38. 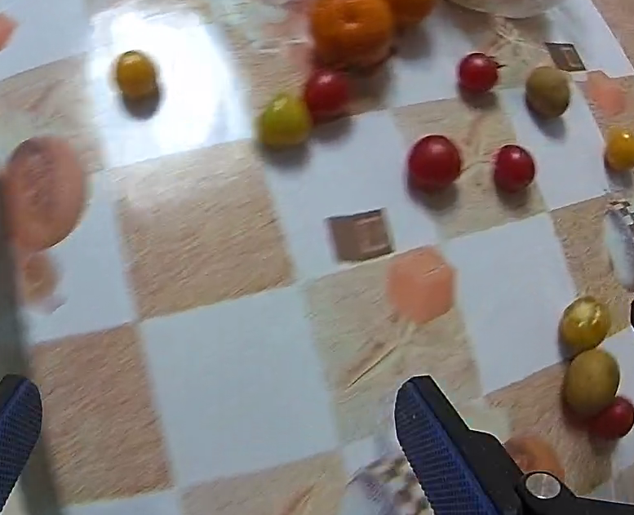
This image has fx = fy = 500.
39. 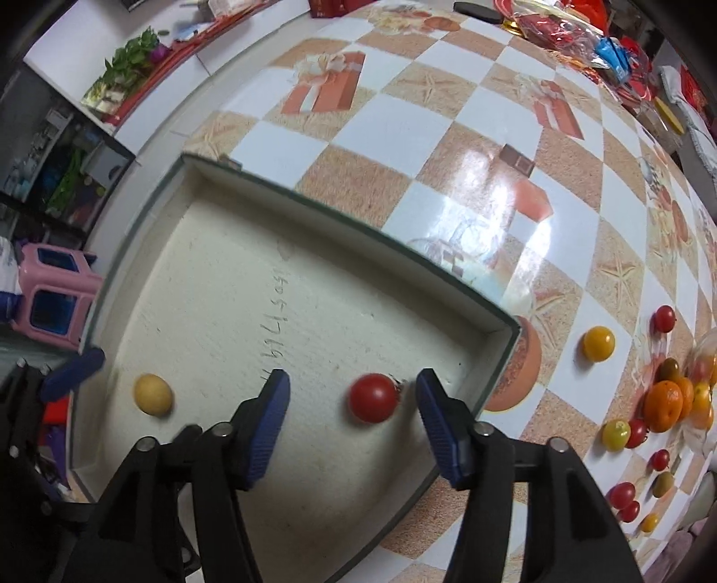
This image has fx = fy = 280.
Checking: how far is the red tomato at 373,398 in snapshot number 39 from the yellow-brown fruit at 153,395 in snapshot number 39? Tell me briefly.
About 12.1 cm apart.
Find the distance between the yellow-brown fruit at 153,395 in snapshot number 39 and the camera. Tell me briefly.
Depth: 11.9 cm.
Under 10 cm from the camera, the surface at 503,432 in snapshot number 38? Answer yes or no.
No
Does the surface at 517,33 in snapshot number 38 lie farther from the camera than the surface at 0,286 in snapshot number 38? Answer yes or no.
Yes
